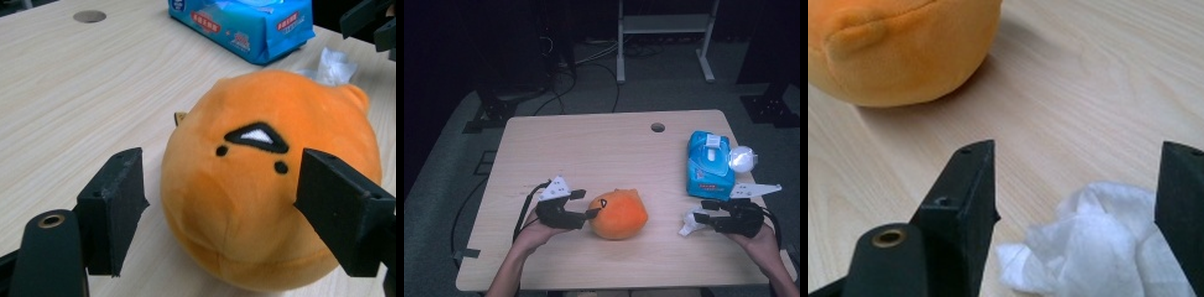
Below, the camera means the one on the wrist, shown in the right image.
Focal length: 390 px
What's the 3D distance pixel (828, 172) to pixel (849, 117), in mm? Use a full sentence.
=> The segment joining pixel (828, 172) and pixel (849, 117) has a length of 46 millimeters.
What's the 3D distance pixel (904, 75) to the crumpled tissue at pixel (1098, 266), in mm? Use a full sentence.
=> The segment joining pixel (904, 75) and the crumpled tissue at pixel (1098, 266) has a length of 141 millimeters.
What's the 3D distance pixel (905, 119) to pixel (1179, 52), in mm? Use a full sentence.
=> The segment joining pixel (905, 119) and pixel (1179, 52) has a length of 180 millimeters.
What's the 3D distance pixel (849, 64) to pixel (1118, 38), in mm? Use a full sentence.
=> The segment joining pixel (849, 64) and pixel (1118, 38) has a length of 166 millimeters.
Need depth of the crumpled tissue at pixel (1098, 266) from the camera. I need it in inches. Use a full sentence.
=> The camera sees the crumpled tissue at pixel (1098, 266) at a depth of 5.1 inches.
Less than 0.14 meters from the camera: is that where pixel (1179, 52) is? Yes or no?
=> no
